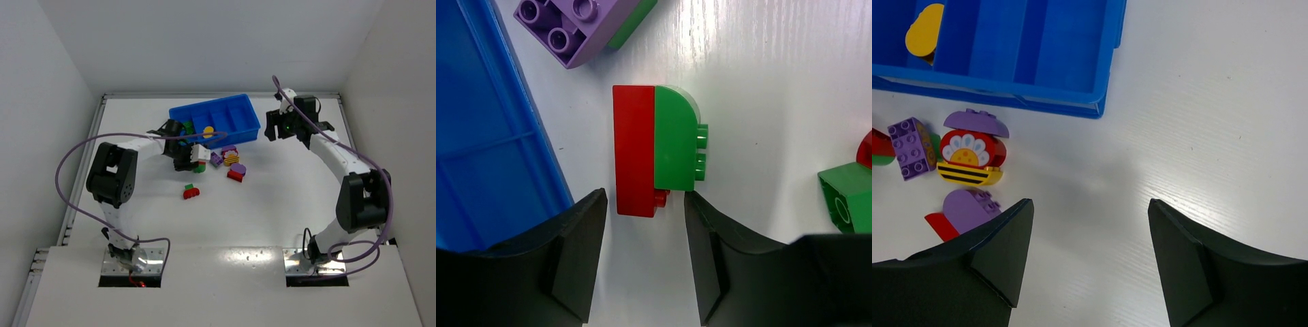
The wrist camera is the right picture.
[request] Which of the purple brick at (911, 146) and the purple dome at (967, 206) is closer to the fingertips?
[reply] purple dome
